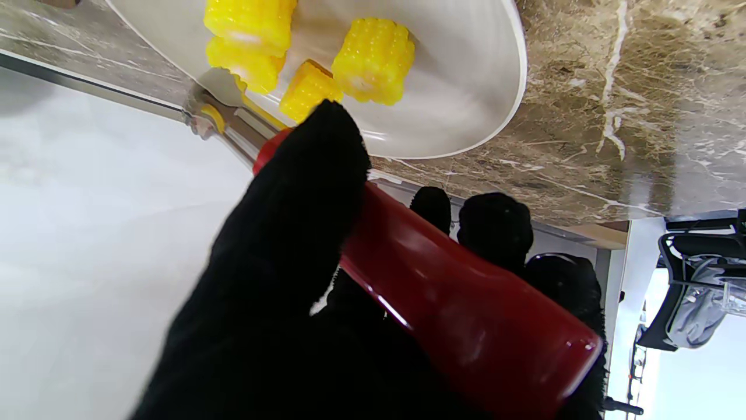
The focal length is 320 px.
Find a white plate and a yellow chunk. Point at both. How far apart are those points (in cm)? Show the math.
White plate: at (464, 88), depth ≈ 21.2 cm
Yellow chunk: at (374, 60), depth ≈ 17.7 cm
Difference in the image plane ≈ 6.0 cm
Depth difference = 21.2 - 17.7 = 3.5 cm
Distance = √(difference in the image plane² + depth difference²) = √(6.0² + 3.5²) = 6.9 cm
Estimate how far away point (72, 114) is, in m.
0.50
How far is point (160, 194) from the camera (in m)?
0.51
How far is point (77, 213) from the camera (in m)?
0.48
